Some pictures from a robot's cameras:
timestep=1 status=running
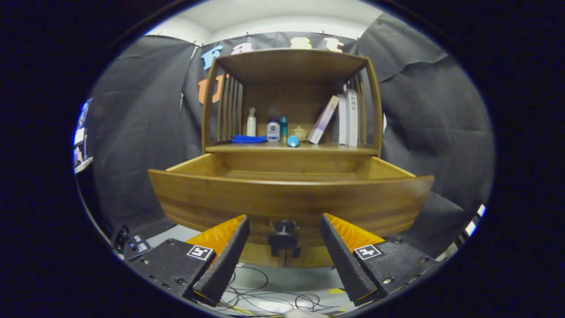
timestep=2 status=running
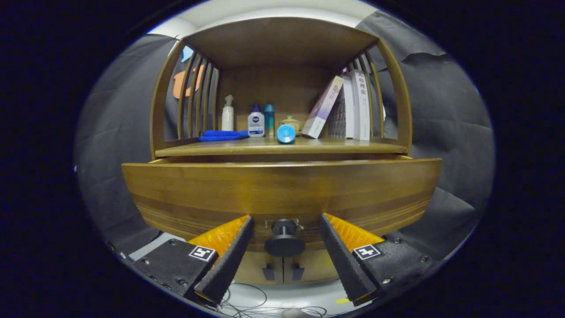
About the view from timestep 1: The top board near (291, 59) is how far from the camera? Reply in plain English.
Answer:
The top board near (291, 59) has a depth from the camera of 38.7 cm.
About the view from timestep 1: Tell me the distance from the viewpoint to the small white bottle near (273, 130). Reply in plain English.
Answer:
In camera coordinates, the small white bottle near (273, 130) has a depth of 65.1 cm.
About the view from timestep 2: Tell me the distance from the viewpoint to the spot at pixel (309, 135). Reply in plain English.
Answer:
The spot at pixel (309, 135) sits 36.2 cm from the camera.
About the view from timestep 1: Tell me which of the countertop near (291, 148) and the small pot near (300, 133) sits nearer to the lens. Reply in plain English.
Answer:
Between the countertop near (291, 148) and the small pot near (300, 133), the one more in the foreground is the countertop.
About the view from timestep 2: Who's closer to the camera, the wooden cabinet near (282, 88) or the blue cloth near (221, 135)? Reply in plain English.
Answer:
Between the wooden cabinet near (282, 88) and the blue cloth near (221, 135), the one closer to the camera is the blue cloth.
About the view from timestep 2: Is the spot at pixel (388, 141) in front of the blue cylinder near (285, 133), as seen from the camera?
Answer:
No.
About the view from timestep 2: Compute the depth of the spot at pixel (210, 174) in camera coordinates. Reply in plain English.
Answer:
The depth of the spot at pixel (210, 174) is 12.6 cm.
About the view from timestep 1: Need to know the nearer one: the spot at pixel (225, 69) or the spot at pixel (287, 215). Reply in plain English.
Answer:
Of the two, the spot at pixel (225, 69) and the spot at pixel (287, 215), the one nearest the camera is the spot at pixel (287, 215).
